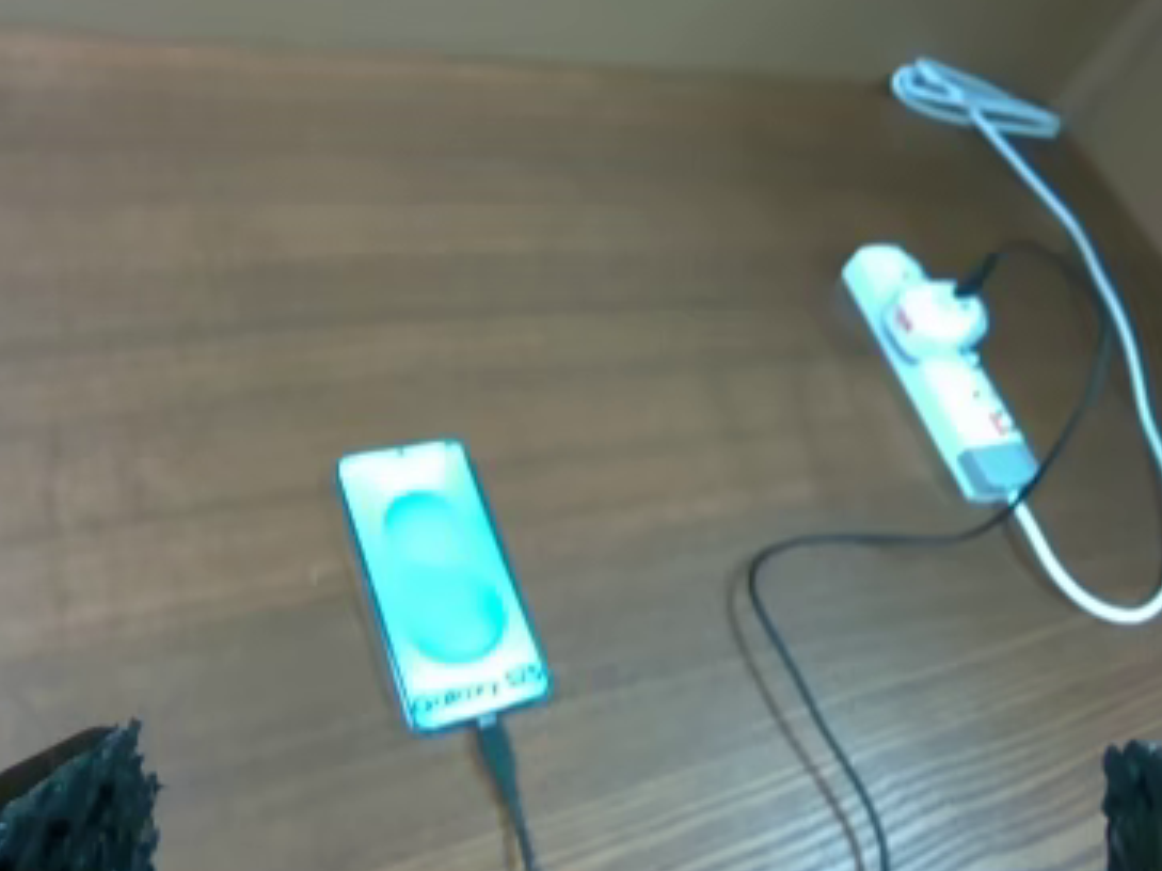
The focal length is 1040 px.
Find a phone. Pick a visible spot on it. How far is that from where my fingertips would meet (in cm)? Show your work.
Where the fingertips would meet: at (642, 790), depth ≈ 9.5 cm
Phone: at (468, 670), depth ≈ 48.2 cm
Forward = object depth - fingertip depth = 48.2 - 9.5 = 38.7 cm
Right of the fingertips ≈ -8.5 cm
Down from the fingertips ≈ 8.1 cm
Total distance = sqrt(forward^2 + right^2 + down^2) = sqrt(38.7^2 + (-8.5)^2 + 8.1^2) = 40.4 cm
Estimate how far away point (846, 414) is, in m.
0.69
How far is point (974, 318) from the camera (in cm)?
70.4
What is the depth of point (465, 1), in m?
0.70
